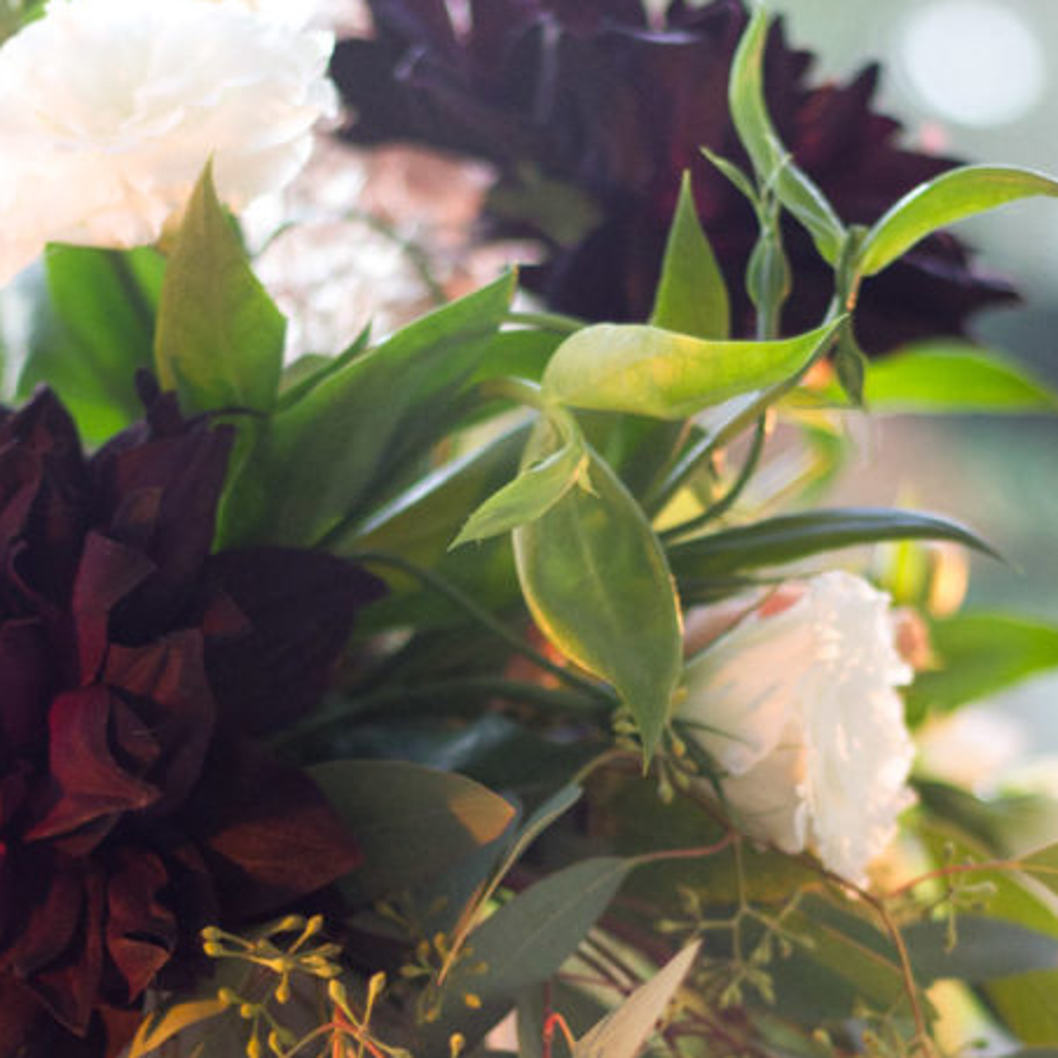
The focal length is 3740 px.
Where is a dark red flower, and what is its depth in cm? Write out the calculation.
Position in the image: (635, 139)
Endpoints: (342, 38), (1010, 289)
Size in pixels = √((1010 − 342)² + (289 − 38)²) = 714 px
Real size ≈ 13.1 cm
Depth = focal length × real size / size in pixels = 3740 × 13.1 / 714 = 68.6 cm
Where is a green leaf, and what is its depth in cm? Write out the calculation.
Position in the image: (806, 539)
Endpoints: (668, 553), (981, 537)
Size in pixels = √((981 − 668)² + (553 − 537)²) = 313 px
Real size ≈ 5.6 cm
Depth = focal length × real size / size in pixels = 3740 × 5.6 / 313 = 66.9 cm
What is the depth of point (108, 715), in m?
0.574
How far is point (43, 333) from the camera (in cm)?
67.9
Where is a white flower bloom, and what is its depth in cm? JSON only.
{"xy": [129, 122], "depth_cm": 62.7}
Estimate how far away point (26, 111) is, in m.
0.629
